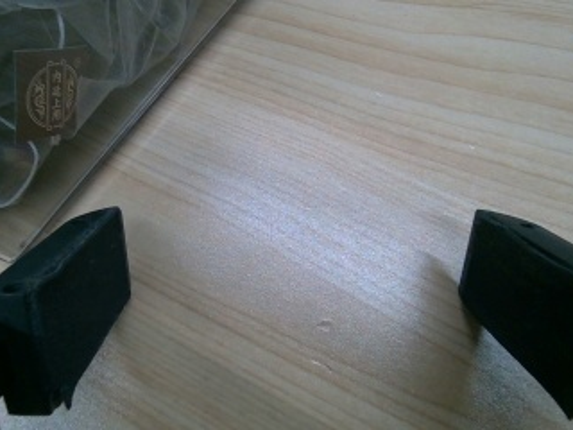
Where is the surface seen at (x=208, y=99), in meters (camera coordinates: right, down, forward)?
(-0.027, -0.040, 0.134)

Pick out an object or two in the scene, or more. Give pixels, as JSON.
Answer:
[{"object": "clear box", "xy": [59, 81]}]

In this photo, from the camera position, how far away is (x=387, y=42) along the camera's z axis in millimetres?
150

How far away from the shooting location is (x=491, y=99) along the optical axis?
0.14m

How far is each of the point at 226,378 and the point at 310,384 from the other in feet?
0.07

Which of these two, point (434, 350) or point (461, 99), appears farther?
point (461, 99)

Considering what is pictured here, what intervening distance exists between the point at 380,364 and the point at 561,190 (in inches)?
3.11

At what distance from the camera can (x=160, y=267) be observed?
10.7 centimetres

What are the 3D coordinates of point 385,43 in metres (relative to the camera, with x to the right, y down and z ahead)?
(0.037, -0.065, 0.149)

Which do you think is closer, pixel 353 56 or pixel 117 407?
pixel 117 407

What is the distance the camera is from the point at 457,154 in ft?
0.42

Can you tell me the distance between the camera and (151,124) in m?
0.13

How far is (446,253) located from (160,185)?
87 mm

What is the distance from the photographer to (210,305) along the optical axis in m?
0.10

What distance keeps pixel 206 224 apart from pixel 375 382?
0.203 ft

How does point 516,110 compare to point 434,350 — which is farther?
point 516,110

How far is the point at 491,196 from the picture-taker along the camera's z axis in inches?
4.81

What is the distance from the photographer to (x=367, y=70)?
14.3cm
